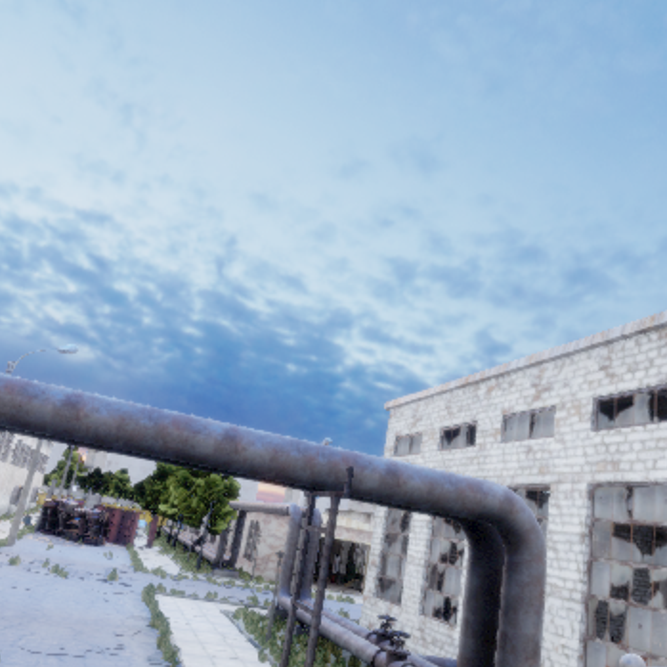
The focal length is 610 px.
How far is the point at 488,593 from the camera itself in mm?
9111

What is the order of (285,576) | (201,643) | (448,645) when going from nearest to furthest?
(201,643) < (448,645) < (285,576)

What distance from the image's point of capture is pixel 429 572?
24610 millimetres

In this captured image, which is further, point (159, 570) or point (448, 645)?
point (159, 570)

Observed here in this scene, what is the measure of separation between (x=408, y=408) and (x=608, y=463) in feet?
44.9

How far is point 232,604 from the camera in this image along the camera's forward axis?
99.1ft

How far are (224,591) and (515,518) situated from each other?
30742mm

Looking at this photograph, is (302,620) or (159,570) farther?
(159,570)

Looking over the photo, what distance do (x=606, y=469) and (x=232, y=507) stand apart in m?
30.7

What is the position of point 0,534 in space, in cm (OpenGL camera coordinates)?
(-2533, -1546, -4513)

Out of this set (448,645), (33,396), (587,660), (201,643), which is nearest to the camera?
(33,396)

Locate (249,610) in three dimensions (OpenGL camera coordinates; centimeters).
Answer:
(-418, -1380, -2937)

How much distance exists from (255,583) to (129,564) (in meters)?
8.78

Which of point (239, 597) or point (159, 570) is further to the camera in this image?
point (159, 570)

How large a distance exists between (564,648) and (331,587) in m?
35.2

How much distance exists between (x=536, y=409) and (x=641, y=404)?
6.84 m

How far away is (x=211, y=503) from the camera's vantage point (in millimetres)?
44664

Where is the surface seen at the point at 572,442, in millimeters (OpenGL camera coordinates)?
(7239, -3407, -18623)

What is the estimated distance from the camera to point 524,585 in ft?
27.3

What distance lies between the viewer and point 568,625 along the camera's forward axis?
1670 cm

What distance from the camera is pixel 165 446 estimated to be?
23.5 ft

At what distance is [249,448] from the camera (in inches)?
293

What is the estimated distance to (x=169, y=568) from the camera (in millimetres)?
42166
